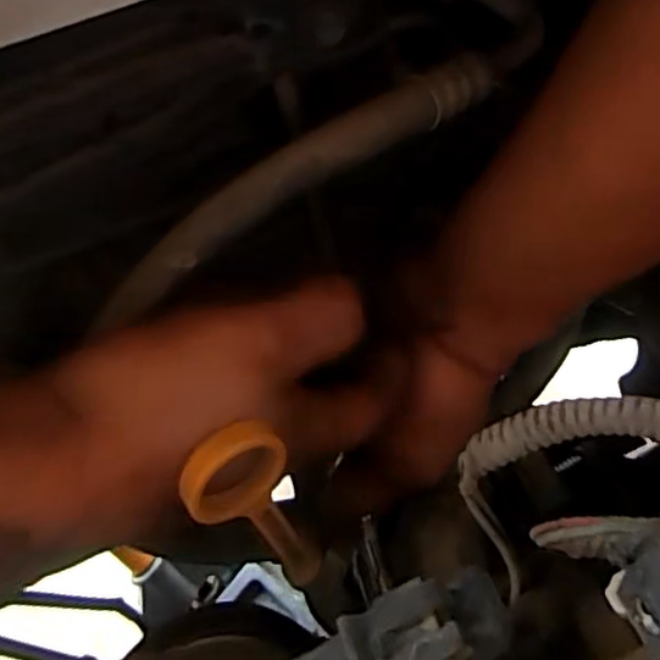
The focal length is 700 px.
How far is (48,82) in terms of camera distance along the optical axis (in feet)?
0.782

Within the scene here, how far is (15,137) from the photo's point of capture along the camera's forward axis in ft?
0.825

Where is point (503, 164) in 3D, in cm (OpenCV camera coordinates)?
(6.7, -6.5, 25.8)

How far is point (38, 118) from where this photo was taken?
24.9 centimetres

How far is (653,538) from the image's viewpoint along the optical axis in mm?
110

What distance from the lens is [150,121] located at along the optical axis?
0.874 ft

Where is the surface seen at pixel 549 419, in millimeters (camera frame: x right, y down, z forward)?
(40, 15, 130)

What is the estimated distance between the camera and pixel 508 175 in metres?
0.254

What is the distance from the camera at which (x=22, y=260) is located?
301 millimetres

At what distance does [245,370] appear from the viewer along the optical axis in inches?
7.98

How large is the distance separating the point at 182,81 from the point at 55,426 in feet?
0.450

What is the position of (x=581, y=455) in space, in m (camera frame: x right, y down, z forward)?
(0.176, 0.082, 0.505)

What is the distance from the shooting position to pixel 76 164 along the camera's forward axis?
273 millimetres

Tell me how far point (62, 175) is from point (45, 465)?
0.141m

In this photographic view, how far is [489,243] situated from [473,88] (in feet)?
0.201
